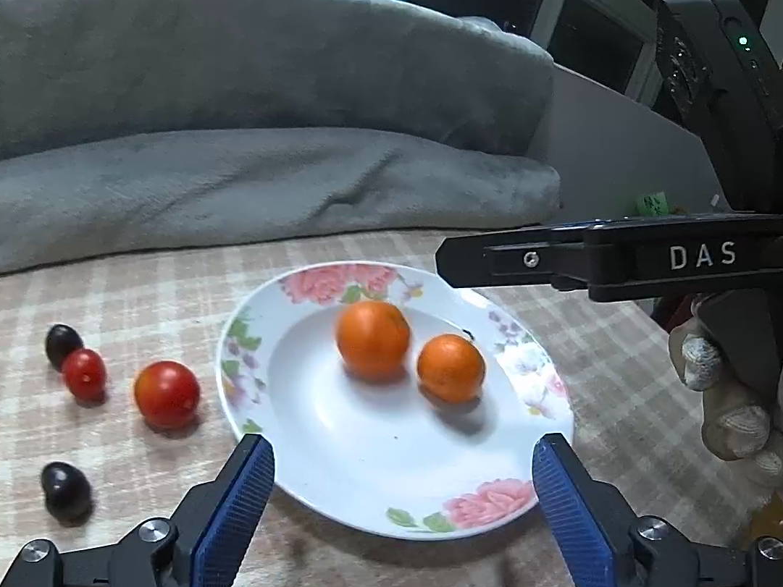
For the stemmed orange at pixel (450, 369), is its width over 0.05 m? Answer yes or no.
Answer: No.
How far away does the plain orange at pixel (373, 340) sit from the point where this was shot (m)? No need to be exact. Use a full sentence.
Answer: The plain orange at pixel (373, 340) is at a depth of 0.22 m.
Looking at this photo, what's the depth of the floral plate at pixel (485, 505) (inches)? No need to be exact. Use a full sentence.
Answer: The floral plate at pixel (485, 505) sits 7 in from the camera.
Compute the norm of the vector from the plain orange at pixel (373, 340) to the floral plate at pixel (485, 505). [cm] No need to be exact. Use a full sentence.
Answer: The straight-line distance between the plain orange at pixel (373, 340) and the floral plate at pixel (485, 505) is 10 cm.
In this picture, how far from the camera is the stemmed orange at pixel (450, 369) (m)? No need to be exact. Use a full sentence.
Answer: The depth of the stemmed orange at pixel (450, 369) is 0.22 m.
